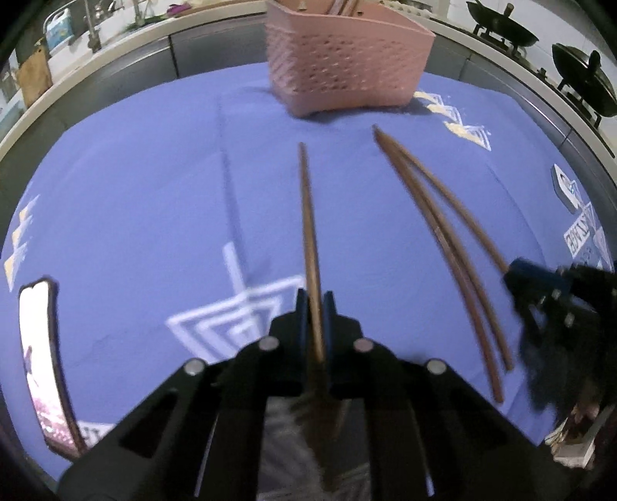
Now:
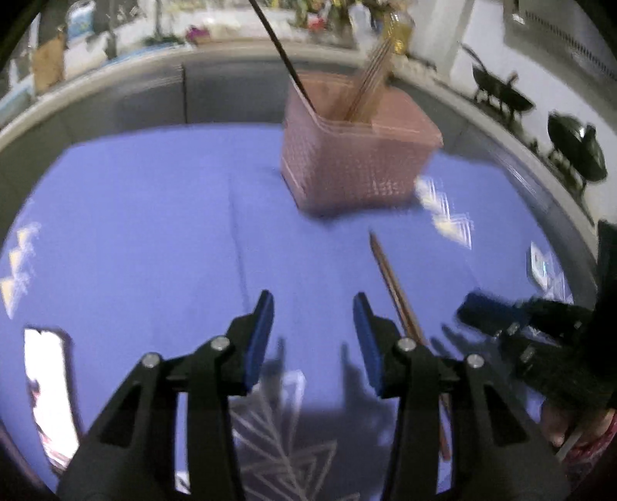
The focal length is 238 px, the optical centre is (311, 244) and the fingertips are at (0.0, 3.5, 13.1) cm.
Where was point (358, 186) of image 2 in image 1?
[351, 80]
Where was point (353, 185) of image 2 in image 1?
[345, 79]
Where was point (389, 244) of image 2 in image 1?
[397, 137]
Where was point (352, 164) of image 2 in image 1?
[339, 53]
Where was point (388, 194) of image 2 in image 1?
[388, 92]
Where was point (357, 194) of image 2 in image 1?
[352, 90]
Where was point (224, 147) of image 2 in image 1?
[211, 83]
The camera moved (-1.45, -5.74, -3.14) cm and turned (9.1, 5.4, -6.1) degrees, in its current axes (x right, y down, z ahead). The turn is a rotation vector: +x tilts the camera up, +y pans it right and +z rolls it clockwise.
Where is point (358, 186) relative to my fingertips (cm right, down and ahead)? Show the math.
Match in image 1: (351, 80)
Lens distortion: too large to triangulate
Estimated depth ≈ 23.5 cm
Right of the camera ≈ 4.8 cm
Down from the camera ≈ -5.9 cm
Offset = (right, down, depth) − fingertips = (4.8, -5.9, 23.5) − (0.0, 3.5, 13.1) = (4.8, -9.4, 10.4) cm
Between the fingers? no
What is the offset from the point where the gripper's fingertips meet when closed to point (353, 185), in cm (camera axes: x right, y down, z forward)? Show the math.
Match in image 1: (345, 79)
Lens distortion: too large to triangulate
Estimated depth ≈ 23.2 cm
Right of the camera ≈ 4.2 cm
Down from the camera ≈ -5.9 cm
Offset = (right, down, depth) − fingertips = (4.2, -5.9, 23.2) − (0.0, 3.5, 13.1) = (4.2, -9.4, 10.1) cm
Between the fingers? no
